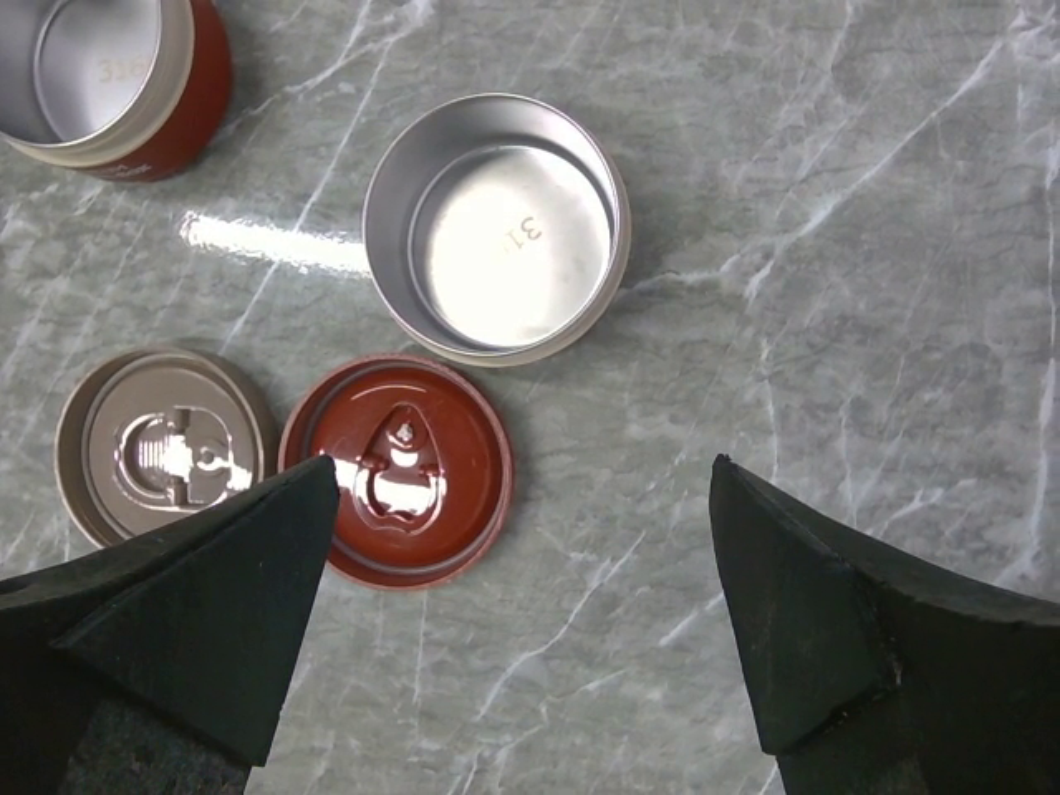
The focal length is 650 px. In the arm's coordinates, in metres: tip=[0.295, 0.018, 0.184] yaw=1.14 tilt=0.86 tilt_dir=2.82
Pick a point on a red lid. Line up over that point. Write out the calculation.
Red lid: at (414, 438)
Spot straight below the gripper: (579, 423)
Gap right in the picture: about -0.082 m
Gap up in the picture: about -0.008 m
Picture right, in the arm's axes = (cos(yaw), sin(yaw)) = (cos(1.14), sin(1.14)) = (0.418, 0.909)
Picture up, in the arm's axes = (-sin(yaw), cos(yaw)) = (-0.909, 0.418)
Move = gap right * picture right + gap up * picture up = -0.082 * (0.418, 0.909) + (-0.008) * (-0.909, 0.418) = (-0.027, -0.078) m
Goal = tip + move = (0.295, 0.018) + (-0.027, -0.078) = (0.268, -0.060) m
Distance to move = sqrt((-0.027)^2 + (-0.078)^2) = 0.083 m
Lined up before moving (within 0.02 m)? 0.083 >= 0.02, so no
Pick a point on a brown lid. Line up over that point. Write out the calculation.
Brown lid: at (168, 431)
Spot straight below the gripper: (579, 423)
Gap right in the picture: about -0.217 m
Gap up in the picture: about -0.006 m
Picture right, in the arm's axes = (cos(yaw), sin(yaw)) = (cos(1.14), sin(1.14)) = (0.418, 0.909)
Picture up, in the arm's axes = (-sin(yaw), cos(yaw)) = (-0.909, 0.418)
Move = gap right * picture right + gap up * picture up = -0.217 * (0.418, 0.909) + (-0.006) * (-0.909, 0.418) = (-0.085, -0.200) m
Goal = tip + move = (0.295, 0.018) + (-0.085, -0.200) = (0.210, -0.182) m
Distance to move = sqrt((-0.085)^2 + (-0.200)^2) = 0.217 m
Lined up before moving (within 0.02 m)? 0.217 >= 0.02, so no
